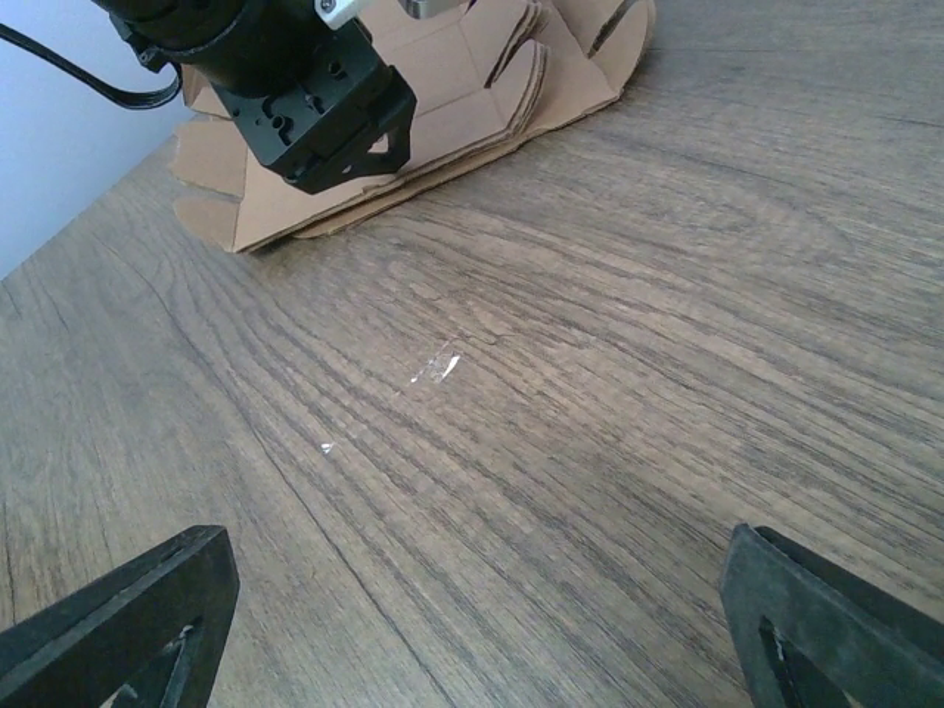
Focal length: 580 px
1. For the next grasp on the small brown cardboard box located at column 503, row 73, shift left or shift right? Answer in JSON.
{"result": "right"}
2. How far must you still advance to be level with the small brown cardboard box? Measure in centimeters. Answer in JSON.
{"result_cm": 29.6}
